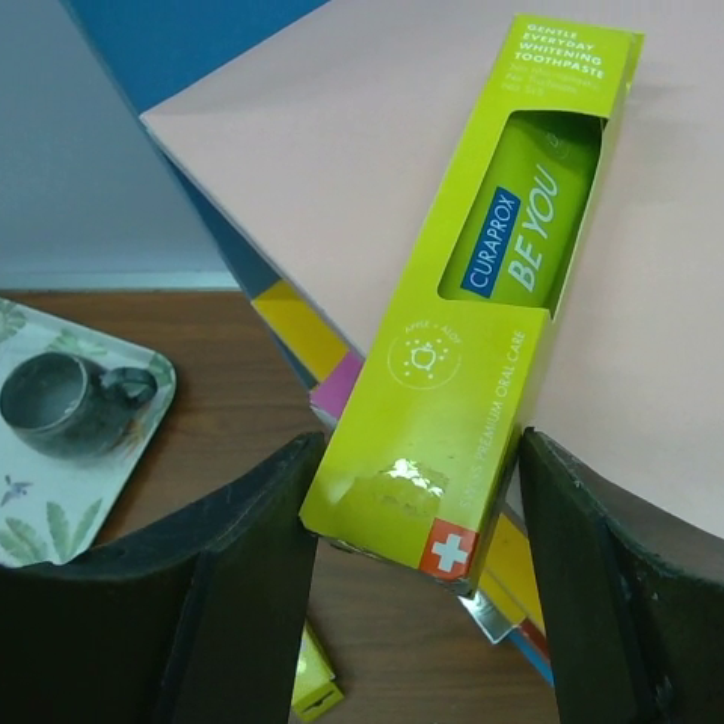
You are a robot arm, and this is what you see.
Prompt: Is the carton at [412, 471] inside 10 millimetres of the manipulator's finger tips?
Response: No

